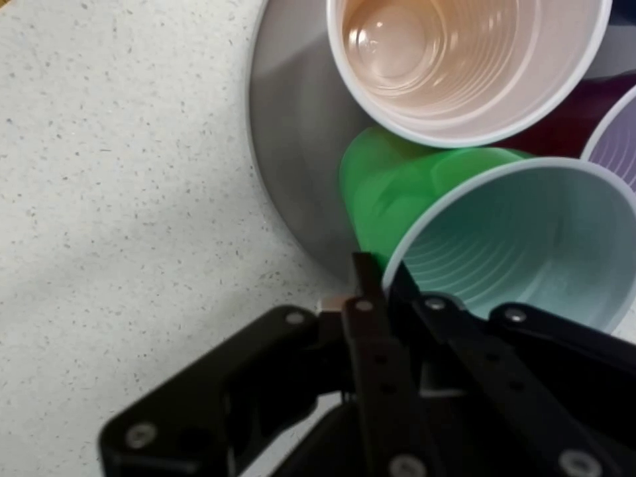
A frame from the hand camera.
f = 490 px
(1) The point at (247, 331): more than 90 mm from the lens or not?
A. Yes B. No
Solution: A. Yes
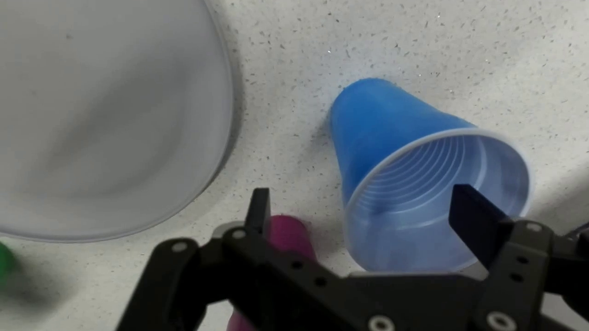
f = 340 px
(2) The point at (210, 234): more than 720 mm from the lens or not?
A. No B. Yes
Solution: A. No
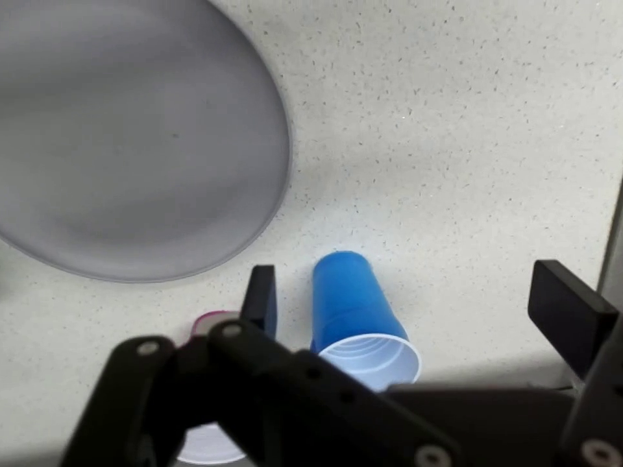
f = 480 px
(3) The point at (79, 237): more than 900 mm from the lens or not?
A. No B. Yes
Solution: A. No
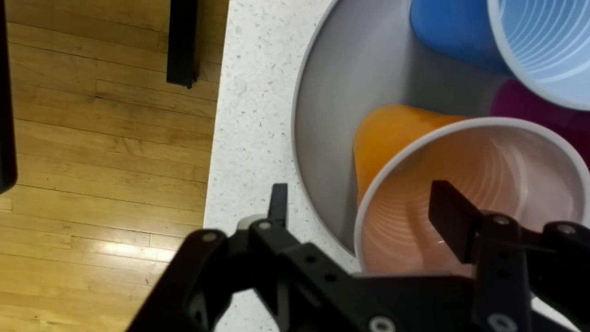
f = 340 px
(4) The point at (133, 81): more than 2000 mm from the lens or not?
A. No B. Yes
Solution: A. No
